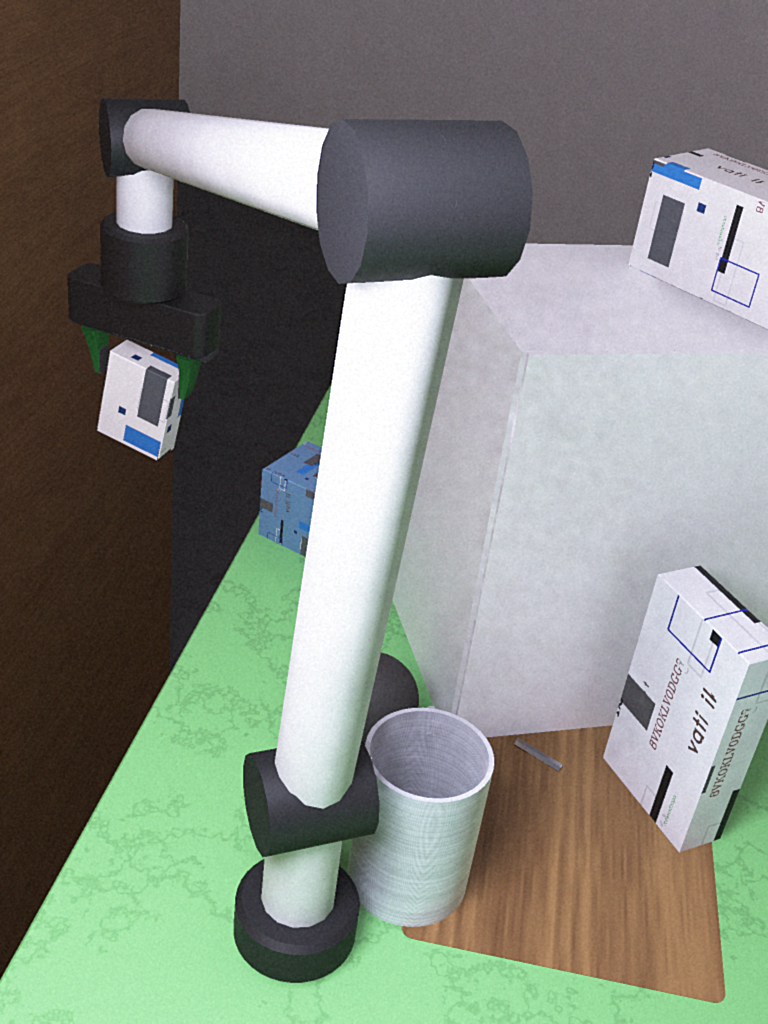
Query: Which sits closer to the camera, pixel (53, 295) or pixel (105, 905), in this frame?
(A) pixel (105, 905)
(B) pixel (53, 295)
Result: A
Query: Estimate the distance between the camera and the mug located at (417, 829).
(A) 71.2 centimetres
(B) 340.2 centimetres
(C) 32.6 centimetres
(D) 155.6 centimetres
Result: A
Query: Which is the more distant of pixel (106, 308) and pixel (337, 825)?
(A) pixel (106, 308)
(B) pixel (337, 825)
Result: A
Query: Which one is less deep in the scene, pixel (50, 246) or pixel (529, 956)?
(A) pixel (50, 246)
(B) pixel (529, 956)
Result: B
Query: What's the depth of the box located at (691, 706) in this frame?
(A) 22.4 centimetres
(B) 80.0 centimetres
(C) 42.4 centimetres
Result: B
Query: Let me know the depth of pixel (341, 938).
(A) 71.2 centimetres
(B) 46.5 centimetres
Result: A
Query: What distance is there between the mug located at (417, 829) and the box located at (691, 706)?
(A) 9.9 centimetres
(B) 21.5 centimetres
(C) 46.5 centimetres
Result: B
